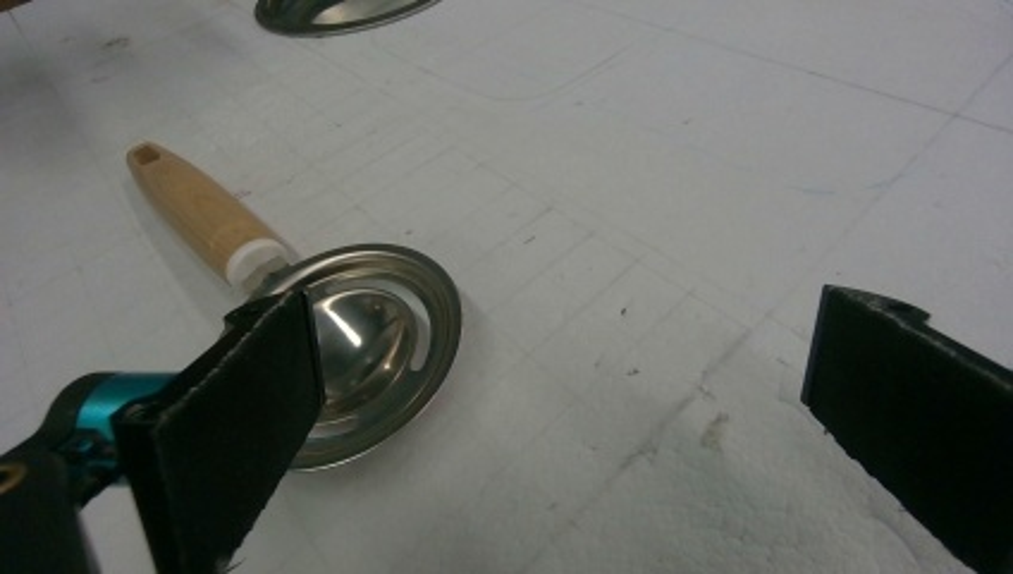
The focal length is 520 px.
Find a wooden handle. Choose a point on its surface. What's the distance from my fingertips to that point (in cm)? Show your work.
Where the fingertips would meet: pixel (546, 316), depth ≈ 11.2 cm
Wooden handle: pixel (216, 223), depth ≈ 17.2 cm
Forward = object depth − fingertip depth = 17.2 − 11.2 = 6.0 cm
Right of the fingertips ≈ -10.5 cm
Down from the fingertips ≈ -2.7 cm
Straight-line distance = √(forward² + right² + down²) = √(6.0² + (-10.5)² + (-2.7)²) = 12.4 cm
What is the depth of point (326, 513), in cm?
12.4
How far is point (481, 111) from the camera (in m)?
0.23
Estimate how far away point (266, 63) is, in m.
0.30
